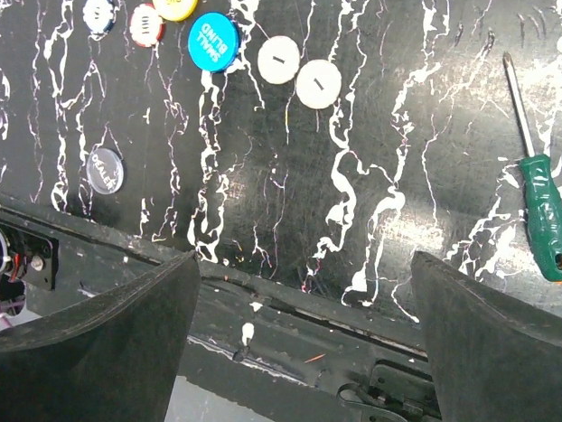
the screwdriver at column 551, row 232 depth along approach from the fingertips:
69 millimetres
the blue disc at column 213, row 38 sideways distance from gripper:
80 millimetres to the left
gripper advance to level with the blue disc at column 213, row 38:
259 millimetres
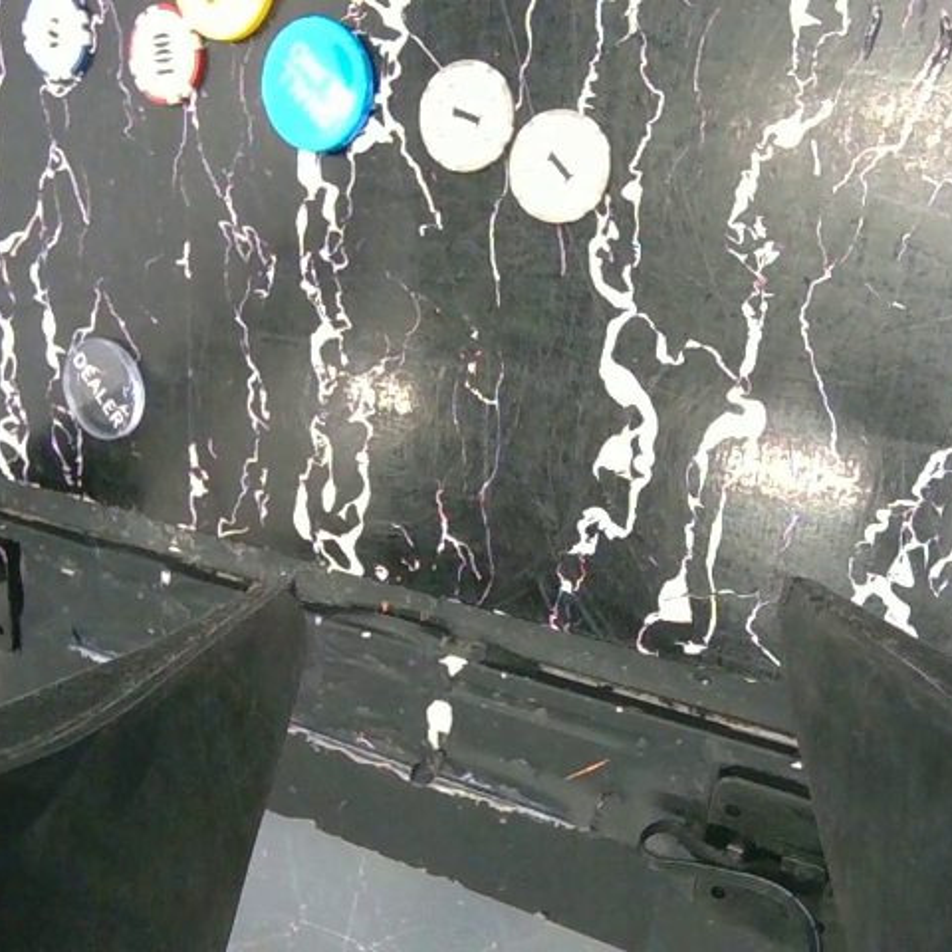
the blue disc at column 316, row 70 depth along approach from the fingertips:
262 millimetres
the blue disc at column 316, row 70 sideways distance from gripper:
87 millimetres to the left
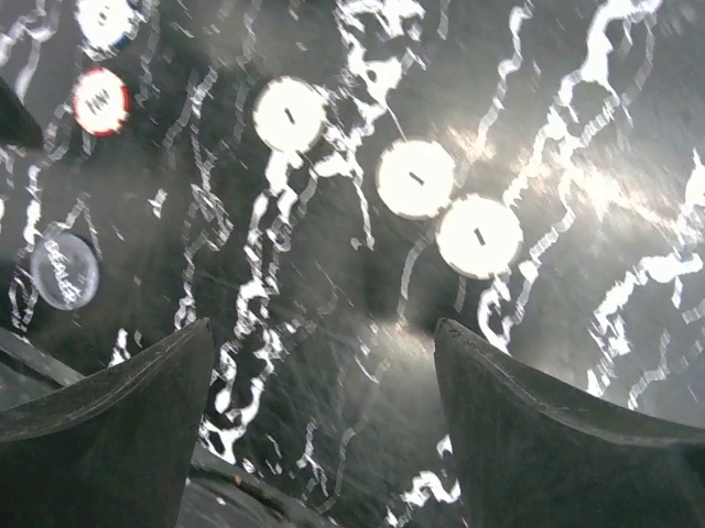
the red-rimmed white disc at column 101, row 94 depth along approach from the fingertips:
196 millimetres
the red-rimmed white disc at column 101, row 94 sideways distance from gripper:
138 millimetres to the left
